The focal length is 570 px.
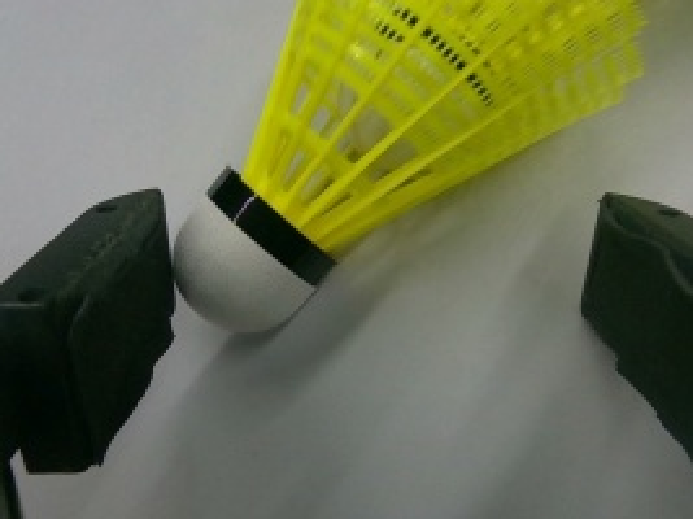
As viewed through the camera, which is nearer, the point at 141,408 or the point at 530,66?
the point at 530,66

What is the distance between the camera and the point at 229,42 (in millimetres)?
147

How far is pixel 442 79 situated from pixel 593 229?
0.05m

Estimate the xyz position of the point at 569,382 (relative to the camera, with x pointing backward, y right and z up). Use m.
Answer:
(-0.099, 0.039, -0.022)

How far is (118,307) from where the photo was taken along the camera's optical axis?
78mm

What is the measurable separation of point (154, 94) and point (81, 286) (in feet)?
0.29

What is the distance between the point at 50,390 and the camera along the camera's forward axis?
6.8 centimetres

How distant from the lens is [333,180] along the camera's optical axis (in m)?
0.09

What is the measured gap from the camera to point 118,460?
105 mm

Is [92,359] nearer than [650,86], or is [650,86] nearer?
[92,359]

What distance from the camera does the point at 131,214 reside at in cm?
8.8

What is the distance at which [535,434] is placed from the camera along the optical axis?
96 mm

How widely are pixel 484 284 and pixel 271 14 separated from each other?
0.305ft

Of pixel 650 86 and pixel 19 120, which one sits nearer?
pixel 650 86

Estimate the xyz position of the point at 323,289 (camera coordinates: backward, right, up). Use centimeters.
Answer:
(-11.4, -0.5, -0.6)

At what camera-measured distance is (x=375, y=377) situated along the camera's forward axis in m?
0.10

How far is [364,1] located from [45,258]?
0.192 feet

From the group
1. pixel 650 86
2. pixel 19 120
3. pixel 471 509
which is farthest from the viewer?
pixel 19 120

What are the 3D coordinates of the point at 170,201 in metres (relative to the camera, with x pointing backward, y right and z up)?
(-0.128, -0.040, 0.013)

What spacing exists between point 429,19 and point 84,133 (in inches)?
3.90

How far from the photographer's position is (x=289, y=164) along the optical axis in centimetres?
9.3

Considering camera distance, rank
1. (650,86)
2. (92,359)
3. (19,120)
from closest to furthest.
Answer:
(92,359) → (650,86) → (19,120)

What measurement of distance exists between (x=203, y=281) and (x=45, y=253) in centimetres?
2.4
